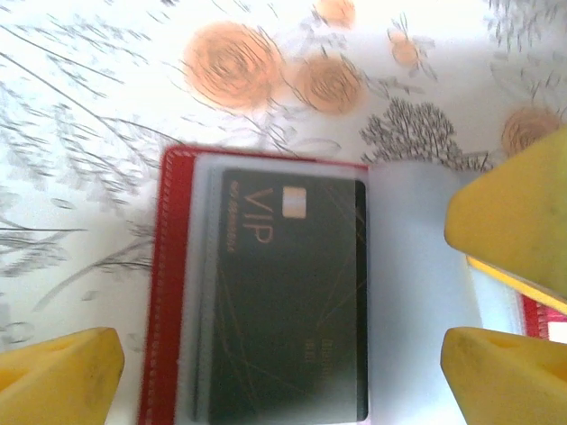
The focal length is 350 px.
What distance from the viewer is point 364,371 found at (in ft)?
0.40

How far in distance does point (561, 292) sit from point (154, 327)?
11.5 centimetres

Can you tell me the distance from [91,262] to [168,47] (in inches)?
3.53

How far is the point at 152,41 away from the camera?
142mm

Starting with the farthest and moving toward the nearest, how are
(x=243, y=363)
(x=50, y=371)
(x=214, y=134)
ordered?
(x=214, y=134) > (x=243, y=363) > (x=50, y=371)

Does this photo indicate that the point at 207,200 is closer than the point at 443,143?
Yes

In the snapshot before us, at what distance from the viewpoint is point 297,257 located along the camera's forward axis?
0.12 m

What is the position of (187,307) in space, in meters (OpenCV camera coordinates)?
(-0.033, 0.033, 0.122)

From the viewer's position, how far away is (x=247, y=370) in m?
0.12

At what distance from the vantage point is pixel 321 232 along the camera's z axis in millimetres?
129

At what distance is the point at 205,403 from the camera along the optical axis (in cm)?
11.4

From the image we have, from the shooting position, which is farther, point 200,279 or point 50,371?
point 200,279

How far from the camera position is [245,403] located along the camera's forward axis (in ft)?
0.38

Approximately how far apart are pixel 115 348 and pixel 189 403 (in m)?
0.04

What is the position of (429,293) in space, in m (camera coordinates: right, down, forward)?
(0.053, 0.029, 0.126)

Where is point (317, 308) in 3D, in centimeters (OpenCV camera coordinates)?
(1.2, 3.4, 12.3)

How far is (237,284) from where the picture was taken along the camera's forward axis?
12.1 centimetres

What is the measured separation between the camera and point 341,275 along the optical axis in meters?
0.13

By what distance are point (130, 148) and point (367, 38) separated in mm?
115

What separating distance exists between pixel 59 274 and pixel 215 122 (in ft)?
0.26

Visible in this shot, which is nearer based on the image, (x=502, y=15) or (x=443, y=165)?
(x=443, y=165)

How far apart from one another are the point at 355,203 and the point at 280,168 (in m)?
0.03

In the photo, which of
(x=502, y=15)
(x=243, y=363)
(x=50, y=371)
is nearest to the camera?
(x=50, y=371)
